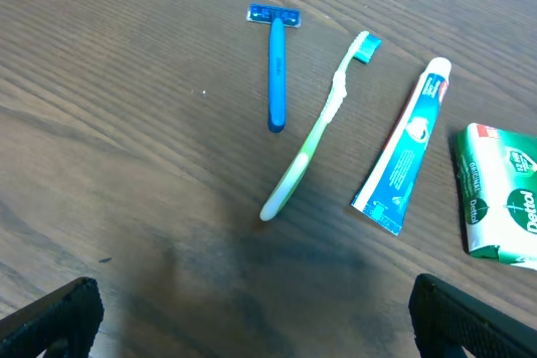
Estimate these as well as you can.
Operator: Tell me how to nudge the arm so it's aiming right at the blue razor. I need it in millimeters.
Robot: right 26 and up 74
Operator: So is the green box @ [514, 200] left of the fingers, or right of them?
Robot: right
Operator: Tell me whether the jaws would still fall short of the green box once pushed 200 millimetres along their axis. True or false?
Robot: False.
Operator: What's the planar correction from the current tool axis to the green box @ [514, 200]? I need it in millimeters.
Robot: right 154 and down 21
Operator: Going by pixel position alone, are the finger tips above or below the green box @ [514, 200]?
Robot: Below.
